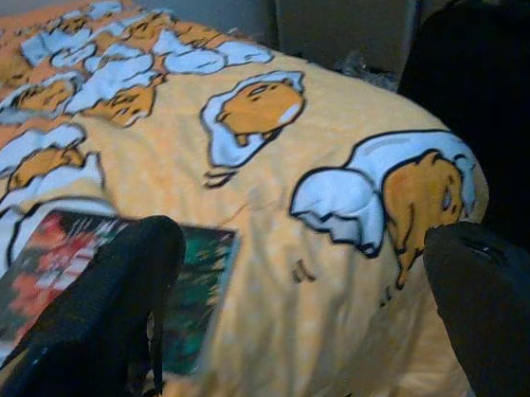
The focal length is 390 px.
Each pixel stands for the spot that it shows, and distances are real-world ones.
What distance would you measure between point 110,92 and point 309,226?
454mm

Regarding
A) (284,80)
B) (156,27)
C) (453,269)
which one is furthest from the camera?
(156,27)

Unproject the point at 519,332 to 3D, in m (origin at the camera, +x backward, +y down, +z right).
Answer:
(-0.067, 0.023, 0.043)

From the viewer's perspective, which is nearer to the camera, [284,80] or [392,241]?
[392,241]

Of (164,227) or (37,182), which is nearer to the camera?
(164,227)

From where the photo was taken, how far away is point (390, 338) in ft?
1.623

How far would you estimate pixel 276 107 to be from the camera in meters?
0.540

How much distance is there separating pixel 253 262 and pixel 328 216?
102 millimetres

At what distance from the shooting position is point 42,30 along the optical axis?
100.9 centimetres

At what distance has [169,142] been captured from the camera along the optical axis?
50.6cm

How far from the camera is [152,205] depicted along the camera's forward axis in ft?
1.380

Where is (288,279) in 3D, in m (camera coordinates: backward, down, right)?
(-0.376, 0.078, 0.022)

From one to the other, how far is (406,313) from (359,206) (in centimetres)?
18.1

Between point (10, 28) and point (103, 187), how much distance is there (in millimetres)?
969

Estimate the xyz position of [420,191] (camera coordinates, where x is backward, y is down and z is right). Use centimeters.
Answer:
(-45.5, -0.9, 18.0)

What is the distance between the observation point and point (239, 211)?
0.404 meters

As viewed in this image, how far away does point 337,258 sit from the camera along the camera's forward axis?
39.8 cm

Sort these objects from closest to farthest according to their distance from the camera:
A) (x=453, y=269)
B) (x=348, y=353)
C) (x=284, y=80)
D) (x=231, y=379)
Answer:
(x=453, y=269) → (x=231, y=379) → (x=348, y=353) → (x=284, y=80)

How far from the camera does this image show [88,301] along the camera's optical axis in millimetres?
63

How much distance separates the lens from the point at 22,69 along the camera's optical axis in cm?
84.2

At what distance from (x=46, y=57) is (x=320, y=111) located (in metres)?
0.684

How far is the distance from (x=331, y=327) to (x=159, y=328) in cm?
32.9

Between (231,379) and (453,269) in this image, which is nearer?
(453,269)
